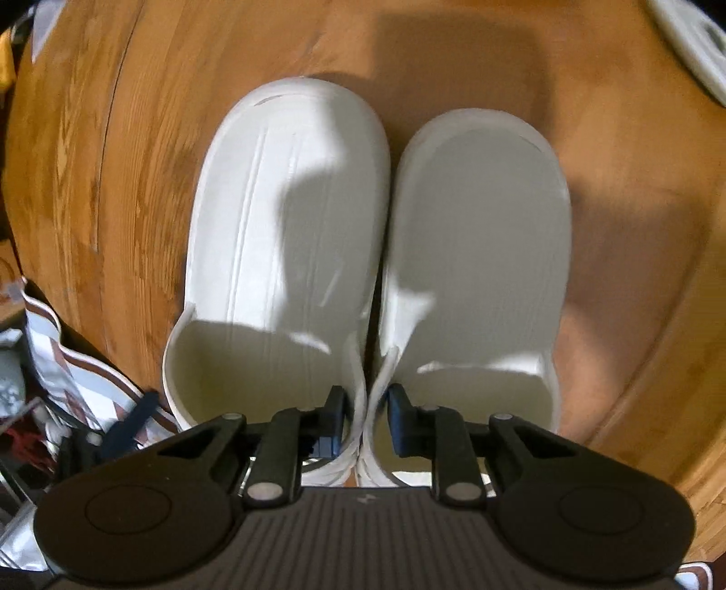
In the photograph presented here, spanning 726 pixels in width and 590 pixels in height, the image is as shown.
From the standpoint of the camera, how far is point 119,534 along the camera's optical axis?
0.035m

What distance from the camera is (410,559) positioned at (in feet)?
0.130

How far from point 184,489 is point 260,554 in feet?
0.071

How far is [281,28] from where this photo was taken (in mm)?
142

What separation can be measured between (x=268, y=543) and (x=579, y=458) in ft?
0.210

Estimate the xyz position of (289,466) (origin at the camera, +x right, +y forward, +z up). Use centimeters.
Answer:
(-1.6, 6.4, -3.1)

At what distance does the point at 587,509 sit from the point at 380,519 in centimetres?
3.7

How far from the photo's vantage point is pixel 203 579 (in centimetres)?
3.2

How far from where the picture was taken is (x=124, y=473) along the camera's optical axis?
0.050m

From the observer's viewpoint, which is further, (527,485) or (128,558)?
(527,485)

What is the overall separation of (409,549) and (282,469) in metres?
0.031

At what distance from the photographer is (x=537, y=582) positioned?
0.106 feet

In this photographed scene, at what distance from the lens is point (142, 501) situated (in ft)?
0.145

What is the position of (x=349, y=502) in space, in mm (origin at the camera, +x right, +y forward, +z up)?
(-3, 53, -33)

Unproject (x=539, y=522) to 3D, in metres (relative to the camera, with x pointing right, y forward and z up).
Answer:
(0.028, 0.043, -0.034)

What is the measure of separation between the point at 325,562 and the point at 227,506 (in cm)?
2.0

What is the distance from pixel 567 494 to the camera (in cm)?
4.8

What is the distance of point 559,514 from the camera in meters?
0.043

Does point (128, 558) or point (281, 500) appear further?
point (281, 500)
